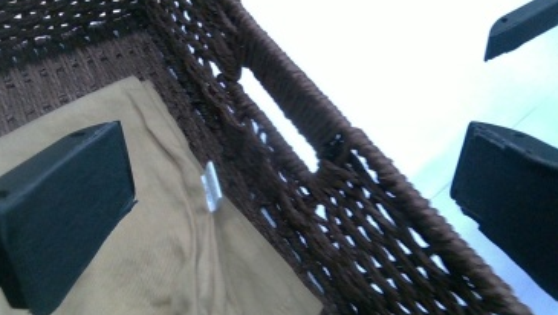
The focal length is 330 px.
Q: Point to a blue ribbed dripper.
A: not in view
Q: Point to the small pale tag.
A: (208, 185)
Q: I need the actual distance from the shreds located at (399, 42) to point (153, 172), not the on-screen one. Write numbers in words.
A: not in this picture
Q: Which sits further from the lens, point (381, 161) or point (551, 168)?
A: point (381, 161)
